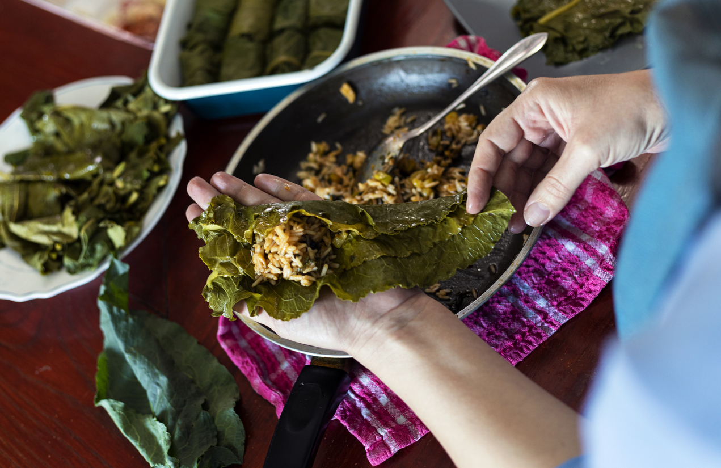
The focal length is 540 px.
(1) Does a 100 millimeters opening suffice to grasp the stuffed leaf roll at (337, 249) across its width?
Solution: yep
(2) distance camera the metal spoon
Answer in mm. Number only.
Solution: 418
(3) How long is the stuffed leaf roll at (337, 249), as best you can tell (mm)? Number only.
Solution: 201
